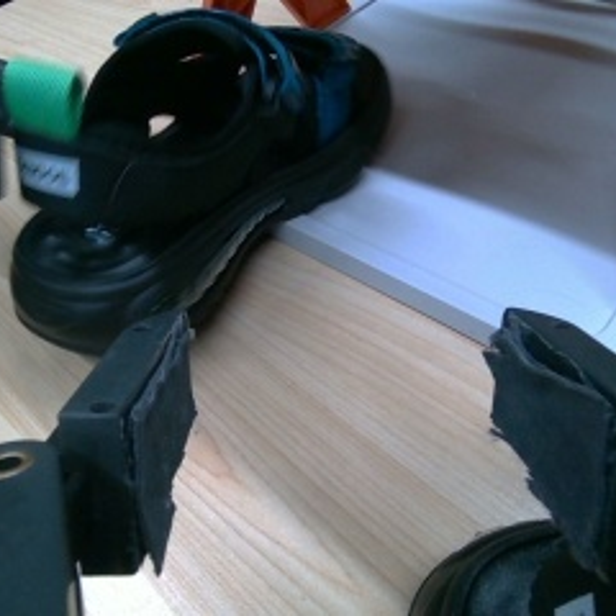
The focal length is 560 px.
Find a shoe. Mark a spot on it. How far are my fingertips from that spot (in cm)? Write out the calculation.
Where the fingertips would meet: pixel (340, 340), depth ≈ 11.2 cm
Shoe: pixel (268, 98), depth ≈ 20.7 cm
Forward = object depth − fingertip depth = 20.7 − 11.2 = 9.5 cm
Right of the fingertips ≈ -1.9 cm
Down from the fingertips ≈ -8.4 cm
Distance = √(forward² + right² + down²) = √(9.5² + (-1.9)² + (-8.4)²) = 12.8 cm
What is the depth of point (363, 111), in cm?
25.5
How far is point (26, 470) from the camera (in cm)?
6.2
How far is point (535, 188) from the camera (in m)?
0.236
